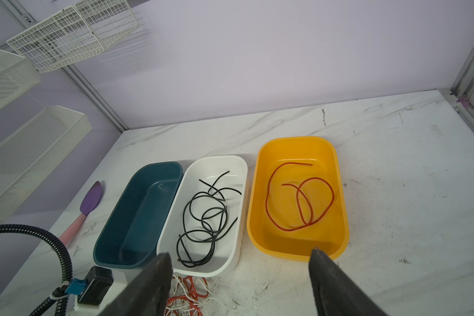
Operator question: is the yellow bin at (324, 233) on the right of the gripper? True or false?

True.

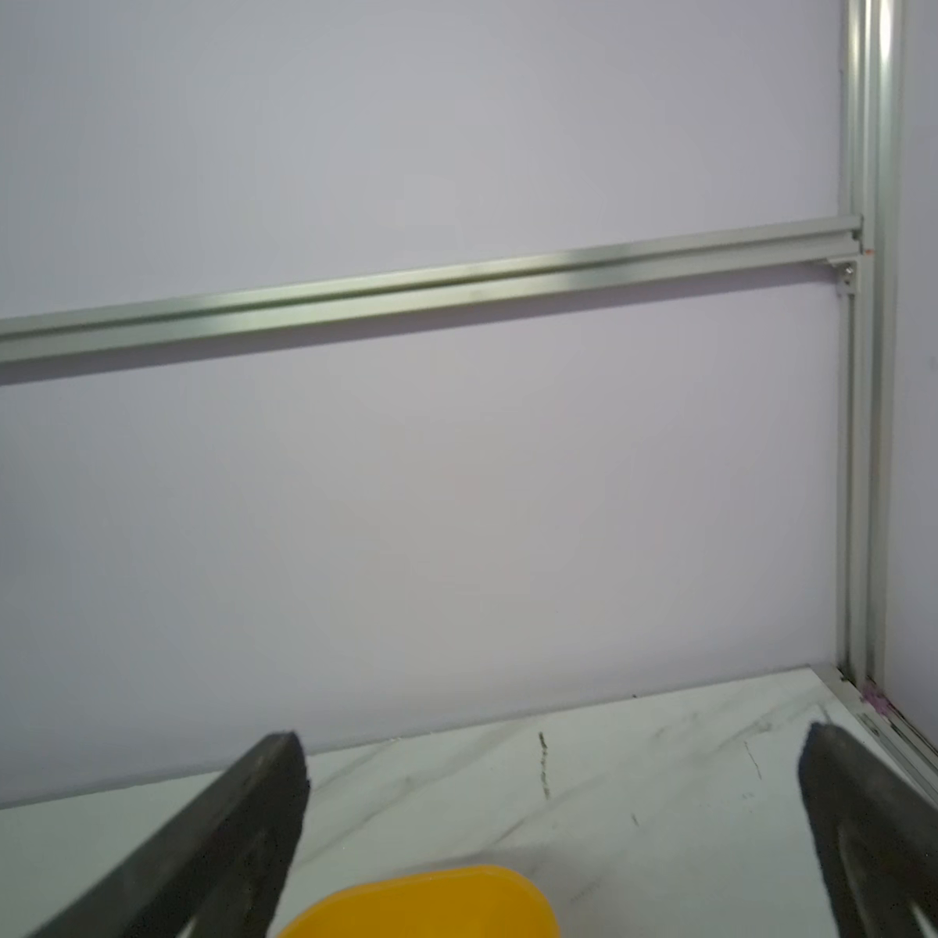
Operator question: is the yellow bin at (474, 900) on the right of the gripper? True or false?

False.

